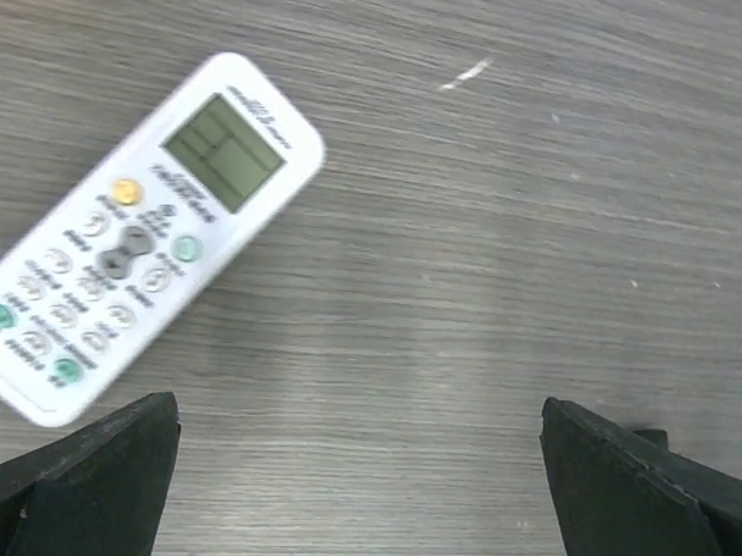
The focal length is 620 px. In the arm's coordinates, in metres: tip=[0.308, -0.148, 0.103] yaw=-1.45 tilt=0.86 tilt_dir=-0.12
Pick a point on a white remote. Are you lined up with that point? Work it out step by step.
White remote: pixel (146, 231)
Spot straight below the gripper: (295, 373)
Error right in the picture ≈ -0.051 m
Error up in the picture ≈ 0.048 m
Picture right, in the arm's axes = (cos(yaw), sin(yaw)) = (cos(-1.45), sin(-1.45)) = (0.121, -0.993)
Picture up, in the arm's axes = (-sin(yaw), cos(yaw)) = (0.993, 0.121)
Move = error right · picture right + error up · picture up = -0.051 · (0.121, -0.993) + 0.048 · (0.993, 0.121) = (0.041, 0.056) m
Goal = tip + move = (0.308, -0.148) + (0.041, 0.056) = (0.349, -0.092) m
Distance to move = √(0.041² + 0.056²) = 0.069 m
Lined up (within 0.02 m)? 0.069 ≥ 0.02, so no
